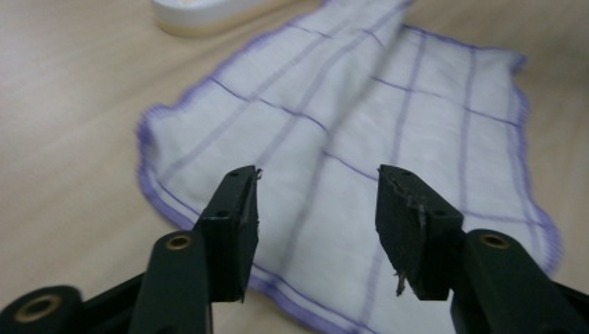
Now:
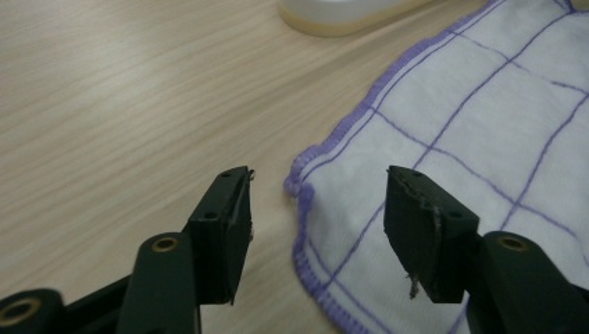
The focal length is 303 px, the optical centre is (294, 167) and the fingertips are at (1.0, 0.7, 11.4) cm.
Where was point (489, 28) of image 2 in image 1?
[317, 19]
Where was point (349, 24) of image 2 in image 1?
[210, 26]
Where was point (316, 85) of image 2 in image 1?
[180, 73]
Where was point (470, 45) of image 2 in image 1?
[298, 31]
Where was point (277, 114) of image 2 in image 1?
[146, 97]
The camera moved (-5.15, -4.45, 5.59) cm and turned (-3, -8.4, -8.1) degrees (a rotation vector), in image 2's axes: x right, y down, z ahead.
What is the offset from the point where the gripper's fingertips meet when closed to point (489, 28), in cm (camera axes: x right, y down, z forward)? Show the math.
Same point in image 1: (317, 19)
Lens distortion: small
Corrected for the turn = (317, 19) rotated by (3, 8.4, 8.1) degrees = (387, 3)
Parallax in x = 387 - 489 = -102 px
Pixels from centre = 387 - 294 = 93 px
Depth = (focal length * move right - pixels from centre * move ahead) / parallax = (303 * (-5.15) - 93 * 5.59) / (-102) = (-1560.45 - 519.87) / (-102) = -2080.32 / (-102) = 20.4 cm
Right of the camera: about 13.3 cm
Down from the camera: about -9.5 cm
Offset = (right, down, depth) - fingertips = (13.3, -9.5, 20.4) - (1.0, 0.7, 11.4) = (12.3, -10.2, 9.0) cm
Between the fingers? no
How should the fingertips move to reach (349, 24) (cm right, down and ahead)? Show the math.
Same point in image 1: (210, 26)
Lens distortion: small
Corrected for the turn = (210, 26) rotated by (3, 8.4, 8.1) degrees = (276, 3)
Parallax in x = 276 - 349 = -73 px
Pixels from centre = 276 - 294 = -18 px
Depth = (focal length * move right - pixels from centre * move ahead) / parallax = (303 * (-5.15) - (-18) * 5.59) / (-73) = (-1560.45 - (-100.62)) / (-73) = -1459.83 / (-73) = 20.0 cm
Right of the camera = (x - centre x) * depth / focal length = (349 - 294) * 20.0 / 303 = 3.6 cm
Down from the camera = (y - centre y) * depth / focal length = (24 - 167) * 20.0 / 303 = -9.4 cm
Offset = (right, down, depth) - fingertips = (3.6, -9.4, 20.0) - (1.0, 0.7, 11.4) = (2.6, -10.1, 8.6) cm
Between the fingers? no
